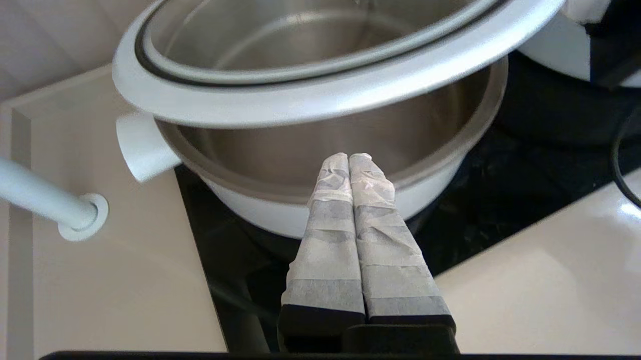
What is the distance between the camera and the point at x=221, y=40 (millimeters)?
It's about 356 millimeters away.
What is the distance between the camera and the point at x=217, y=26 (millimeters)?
It's about 354 millimeters away.
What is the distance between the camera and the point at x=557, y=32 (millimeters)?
It's about 352 millimeters away.
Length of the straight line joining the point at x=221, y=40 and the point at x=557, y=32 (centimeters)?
~36.9 centimeters
